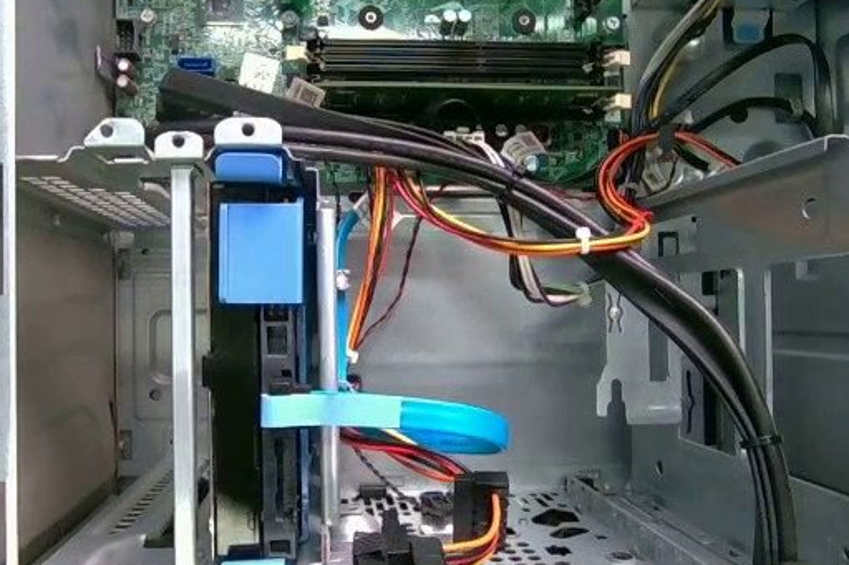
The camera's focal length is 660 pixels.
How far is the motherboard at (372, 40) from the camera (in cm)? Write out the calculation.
Actual size: about 24.1 cm
Edge pixels: (118, 40), (624, 40)
Size in pixels = 624 - 118 = 506 px
Depth = focal length * actual size / size in pixels = 660 * 24.1 / 506 = 31.4 cm
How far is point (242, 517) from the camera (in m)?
0.171
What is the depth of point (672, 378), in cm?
27.4
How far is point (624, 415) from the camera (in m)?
0.277
